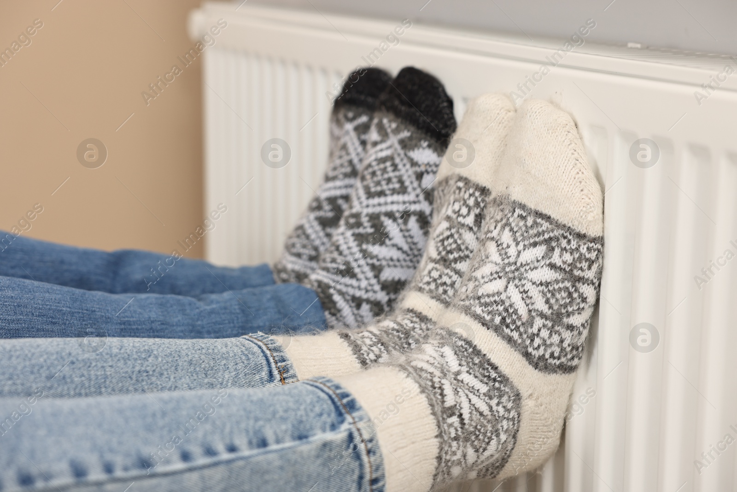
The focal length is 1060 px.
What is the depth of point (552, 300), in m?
0.751
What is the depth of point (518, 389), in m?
0.750
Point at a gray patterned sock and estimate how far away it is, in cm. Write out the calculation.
Location: (386, 202)
Opposite edges: (346, 324), (430, 76)
Size in pixels = √((430 − 346)² + (324 − 76)²) = 262 px
Real size ≈ 23.0 cm
Distance from the camera = focal length × real size ÷ size in pixels = 1060 × 23.0 ÷ 262 = 93.1 cm
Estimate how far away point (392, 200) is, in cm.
93.7
